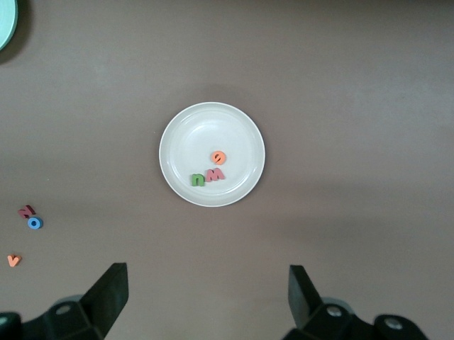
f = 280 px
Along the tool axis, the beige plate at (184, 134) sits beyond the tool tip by 37 cm.
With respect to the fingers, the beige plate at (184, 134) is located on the left.
